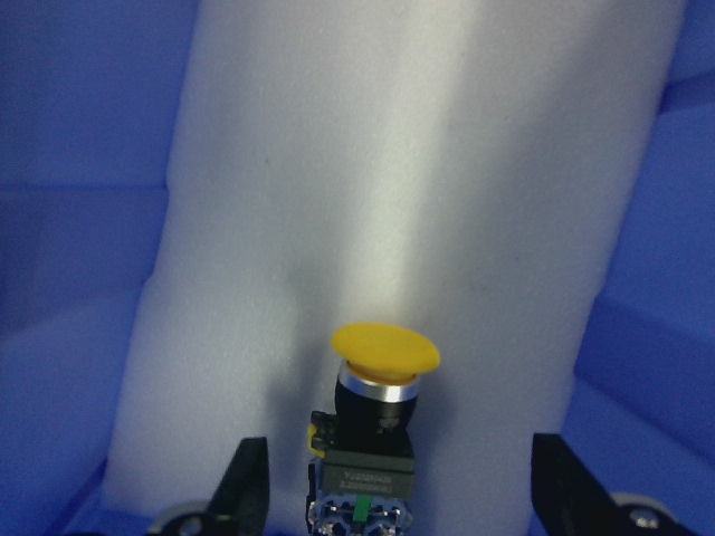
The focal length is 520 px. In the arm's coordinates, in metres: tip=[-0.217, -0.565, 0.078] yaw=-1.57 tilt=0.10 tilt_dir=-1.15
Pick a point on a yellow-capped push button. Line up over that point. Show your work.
Yellow-capped push button: at (380, 413)
Going straight down, the gripper lands at: (388, 430)
Offset right in the image ≈ -0.003 m
Offset up in the image ≈ 0.006 m
Image right, in the arm's axes = (cos(yaw), sin(yaw)) = (cos(-1.57), sin(-1.57)) = (0.001, -1.000)
Image up, in the arm's axes = (-sin(yaw), cos(yaw)) = (1.000, 0.001)
Move = offset right × image right + offset up × image up = -0.003 × (0.001, -1.000) + 0.006 × (1.000, 0.001) = (0.006, 0.003) m
Goal = tip + move = (-0.217, -0.565) + (0.006, 0.003) = (-0.211, -0.562) m
Distance to move = √(0.006² + 0.003²) = 0.007 m
Lined up to begin with (within 0.02 m)? 0.007 < 0.02, so yes
